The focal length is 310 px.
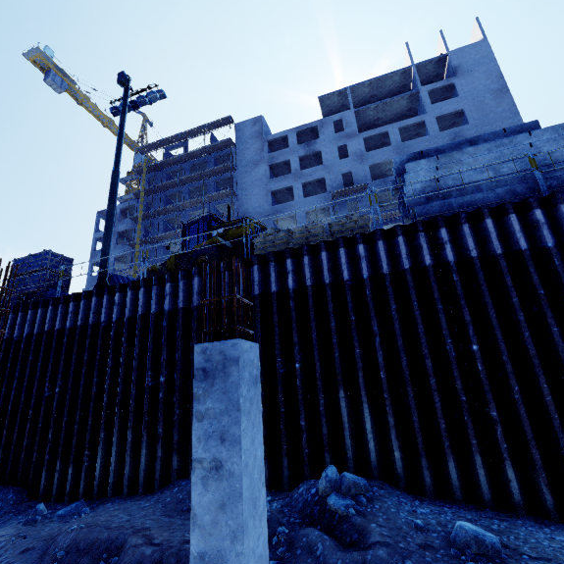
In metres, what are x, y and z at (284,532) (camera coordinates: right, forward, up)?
(0.05, 5.12, -4.01)

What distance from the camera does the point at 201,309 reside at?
9.39 metres

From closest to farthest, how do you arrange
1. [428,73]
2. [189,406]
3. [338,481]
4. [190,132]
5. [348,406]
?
[338,481], [348,406], [189,406], [428,73], [190,132]

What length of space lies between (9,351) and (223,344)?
1216 centimetres

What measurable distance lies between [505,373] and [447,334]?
1.27 meters

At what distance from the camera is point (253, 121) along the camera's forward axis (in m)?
43.6

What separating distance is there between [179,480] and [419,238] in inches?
336

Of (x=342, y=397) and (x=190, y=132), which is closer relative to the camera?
(x=342, y=397)

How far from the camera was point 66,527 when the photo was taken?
6.83m

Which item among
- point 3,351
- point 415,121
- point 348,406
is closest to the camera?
point 348,406

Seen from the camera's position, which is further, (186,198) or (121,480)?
(186,198)

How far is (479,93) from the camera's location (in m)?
33.9

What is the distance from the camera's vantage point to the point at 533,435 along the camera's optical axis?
6050 millimetres

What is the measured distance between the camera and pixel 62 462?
30.7ft

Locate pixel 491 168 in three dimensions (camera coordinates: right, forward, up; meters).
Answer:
(5.69, 8.41, 3.09)

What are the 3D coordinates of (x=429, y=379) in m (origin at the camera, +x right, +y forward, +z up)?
(3.22, 6.88, -2.12)

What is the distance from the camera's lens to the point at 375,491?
593 centimetres

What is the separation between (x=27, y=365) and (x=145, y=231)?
38.7 m

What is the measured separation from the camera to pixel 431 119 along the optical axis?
114 feet

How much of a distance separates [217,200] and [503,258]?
38108mm

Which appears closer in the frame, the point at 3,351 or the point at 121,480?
the point at 121,480

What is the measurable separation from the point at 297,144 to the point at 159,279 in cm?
3889

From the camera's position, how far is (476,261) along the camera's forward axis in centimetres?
724
